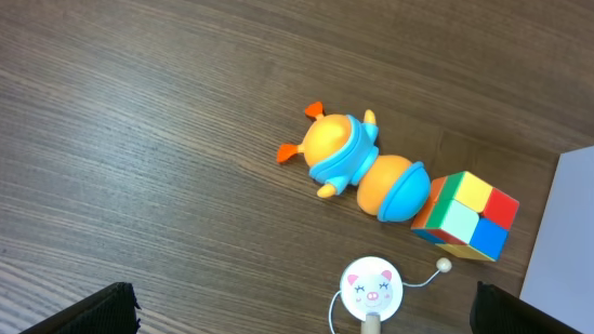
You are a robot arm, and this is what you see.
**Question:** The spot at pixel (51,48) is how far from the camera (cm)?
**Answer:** 29cm

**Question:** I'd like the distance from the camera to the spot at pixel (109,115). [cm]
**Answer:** 28cm

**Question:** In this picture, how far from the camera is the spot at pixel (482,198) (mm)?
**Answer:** 253mm

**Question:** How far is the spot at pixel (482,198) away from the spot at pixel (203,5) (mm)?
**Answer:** 277mm

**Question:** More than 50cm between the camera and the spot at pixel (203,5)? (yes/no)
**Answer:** No

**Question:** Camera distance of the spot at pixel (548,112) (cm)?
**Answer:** 33cm

